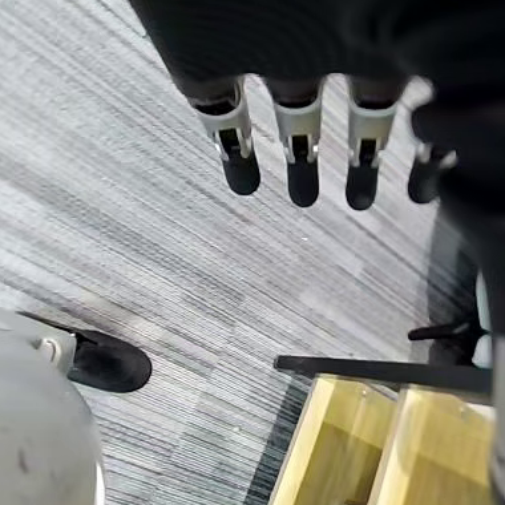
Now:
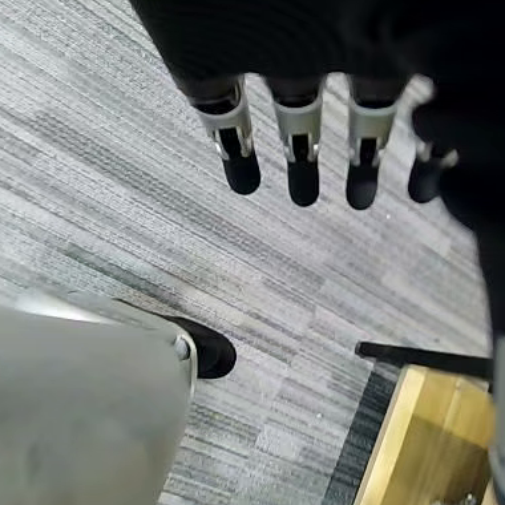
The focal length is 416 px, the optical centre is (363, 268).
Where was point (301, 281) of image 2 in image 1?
[220, 297]
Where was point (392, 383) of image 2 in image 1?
[305, 393]
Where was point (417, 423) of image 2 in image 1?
[327, 430]
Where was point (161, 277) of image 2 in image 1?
[75, 291]
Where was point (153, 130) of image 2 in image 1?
[72, 149]
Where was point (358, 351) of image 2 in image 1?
[276, 365]
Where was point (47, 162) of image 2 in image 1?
out of view
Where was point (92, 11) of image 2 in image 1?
[13, 35]
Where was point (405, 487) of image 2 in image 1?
[319, 489]
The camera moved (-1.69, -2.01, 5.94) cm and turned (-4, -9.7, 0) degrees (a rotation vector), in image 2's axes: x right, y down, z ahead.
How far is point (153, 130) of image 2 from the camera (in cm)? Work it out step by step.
Same point in image 1: (72, 149)
Lens distortion: small
Without the rotation = (72, 149) rotated by (4, 9.7, 0) degrees = (162, 130)
Parallax in x = 162 - 153 = 9 px, too small to triangulate
Estimated depth ~ 55.3 cm
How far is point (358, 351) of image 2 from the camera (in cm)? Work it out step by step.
Same point in image 1: (276, 365)
Lens distortion: small
Without the rotation = (276, 365) rotated by (4, 9.7, 0) degrees = (348, 333)
Parallax in y = 333 - 351 = -18 px
Pixels from centre = 333 - 268 = 65 px
Depth = (focal length * move down - pixels from centre * move ahead) / parallax = (416 * (-2.01) - 65 * 5.94) / (-18) = (-836.16 - 386.1) / (-18) = -1222.26 / (-18) = 67.9 cm
